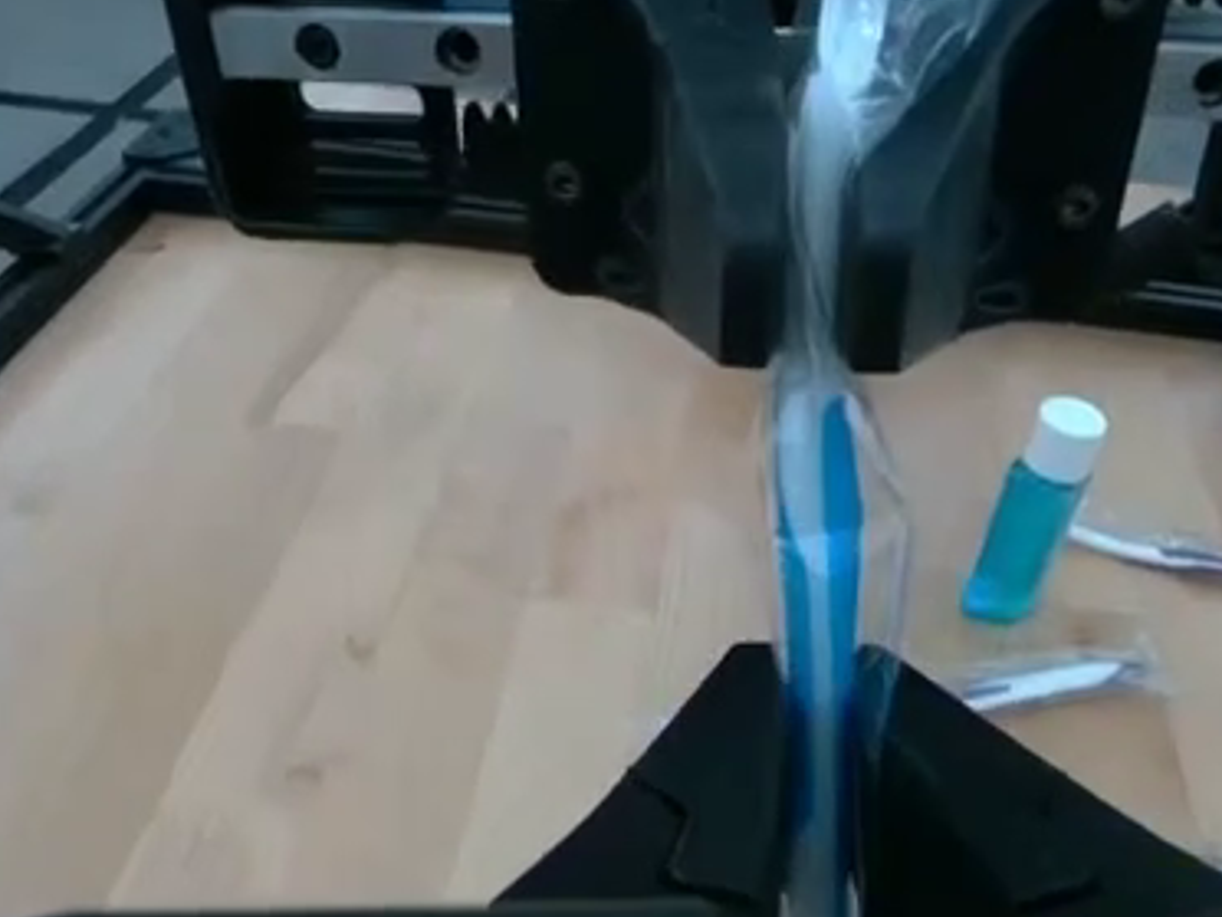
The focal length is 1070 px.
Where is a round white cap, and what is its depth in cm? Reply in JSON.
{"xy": [1069, 435], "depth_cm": 34.5}
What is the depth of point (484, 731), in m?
0.347
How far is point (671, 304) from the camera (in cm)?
11.3
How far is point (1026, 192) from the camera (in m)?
0.131
